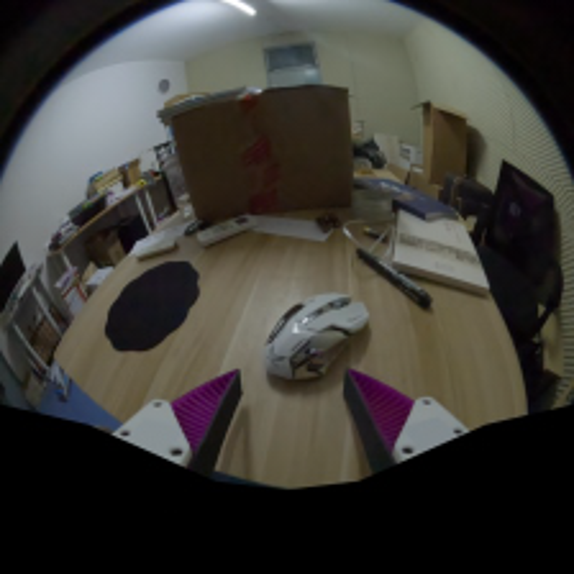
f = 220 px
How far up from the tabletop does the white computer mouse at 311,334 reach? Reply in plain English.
The white computer mouse at 311,334 rises 4 centimetres from the tabletop.
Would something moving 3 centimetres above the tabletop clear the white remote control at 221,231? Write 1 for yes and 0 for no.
1
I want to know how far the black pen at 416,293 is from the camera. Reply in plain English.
The distance from the camera to the black pen at 416,293 is 26 centimetres.
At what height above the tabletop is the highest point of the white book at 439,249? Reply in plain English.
Measured up from the tabletop, the highest point of the white book at 439,249 is at 2 centimetres.
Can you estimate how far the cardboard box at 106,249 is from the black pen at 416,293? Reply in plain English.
The distance separating the black pen at 416,293 and the cardboard box at 106,249 is roughly 244 centimetres.
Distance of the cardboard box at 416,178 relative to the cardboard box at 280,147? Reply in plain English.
Between the cardboard box at 280,147 and the cardboard box at 416,178, the distance is 219 centimetres.
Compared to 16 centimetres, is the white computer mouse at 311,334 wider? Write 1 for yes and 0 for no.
0
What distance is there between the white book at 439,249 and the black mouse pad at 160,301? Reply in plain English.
distance from the white book at 439,249 to the black mouse pad at 160,301 is roughly 48 centimetres
